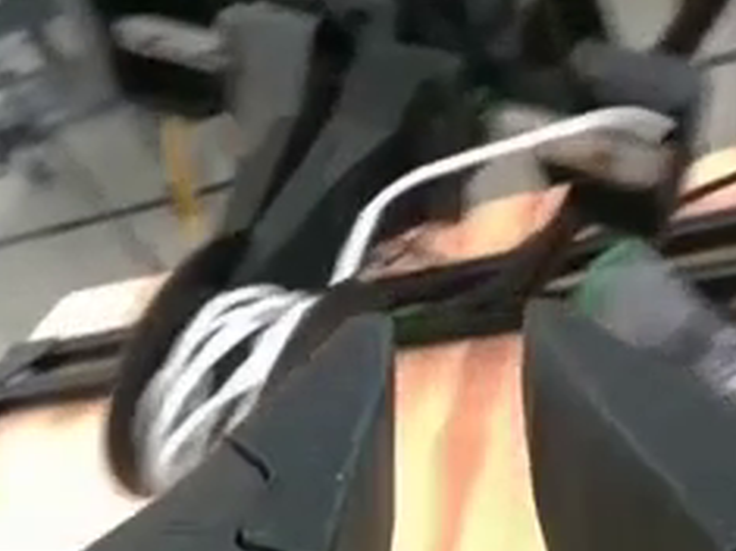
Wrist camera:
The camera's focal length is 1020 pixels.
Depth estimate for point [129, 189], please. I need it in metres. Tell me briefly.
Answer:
The estimated depth of point [129, 189] from the camera is 3.479 metres.
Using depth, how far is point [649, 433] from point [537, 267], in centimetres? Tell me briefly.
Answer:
Measured in 3D, the distance from point [649, 433] to point [537, 267] is 60.3 centimetres.
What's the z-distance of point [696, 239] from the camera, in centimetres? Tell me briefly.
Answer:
Point [696, 239] appears at a camera distance of 67.2 centimetres.
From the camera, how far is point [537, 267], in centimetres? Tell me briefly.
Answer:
The distance from the camera to point [537, 267] is 67.2 centimetres.
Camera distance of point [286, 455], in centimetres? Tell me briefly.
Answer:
Point [286, 455] sits 7.3 centimetres from the camera.
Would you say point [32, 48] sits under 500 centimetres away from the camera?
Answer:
yes
